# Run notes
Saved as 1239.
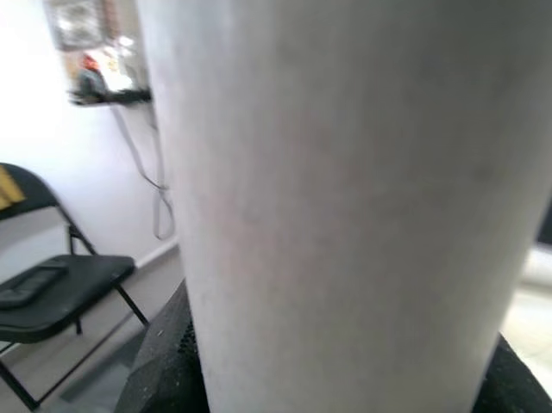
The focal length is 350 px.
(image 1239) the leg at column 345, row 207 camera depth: 2.0 inches.
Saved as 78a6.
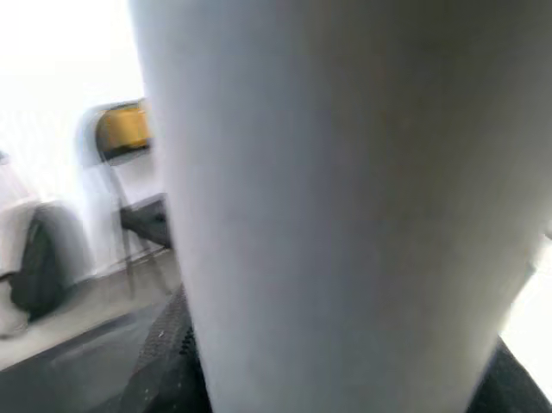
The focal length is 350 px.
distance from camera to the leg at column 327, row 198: 2.1 inches.
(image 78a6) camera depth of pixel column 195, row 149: 2.3 inches.
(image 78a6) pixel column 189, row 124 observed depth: 2.2 inches.
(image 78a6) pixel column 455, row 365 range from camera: 2.4 inches.
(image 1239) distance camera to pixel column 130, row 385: 2.4 inches.
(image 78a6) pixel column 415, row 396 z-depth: 2.5 inches.
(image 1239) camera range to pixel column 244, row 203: 2.1 inches.
